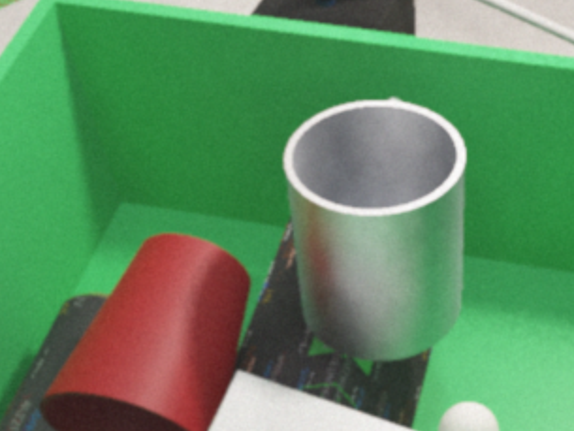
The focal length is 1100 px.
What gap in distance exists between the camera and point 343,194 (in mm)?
555

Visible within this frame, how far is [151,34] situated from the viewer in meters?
0.637

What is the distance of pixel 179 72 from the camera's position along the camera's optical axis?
25.69 inches

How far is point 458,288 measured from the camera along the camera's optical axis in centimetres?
52.9

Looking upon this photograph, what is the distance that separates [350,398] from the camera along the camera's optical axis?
1.775 feet

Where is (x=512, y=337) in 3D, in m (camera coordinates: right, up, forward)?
(0.137, -0.074, 0.654)

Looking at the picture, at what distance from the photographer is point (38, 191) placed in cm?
65.3

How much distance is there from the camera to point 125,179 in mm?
744

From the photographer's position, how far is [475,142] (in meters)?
0.622

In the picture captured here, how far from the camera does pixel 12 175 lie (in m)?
0.623

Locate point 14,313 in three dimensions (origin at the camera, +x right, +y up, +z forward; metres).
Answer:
(-0.154, -0.056, 0.647)
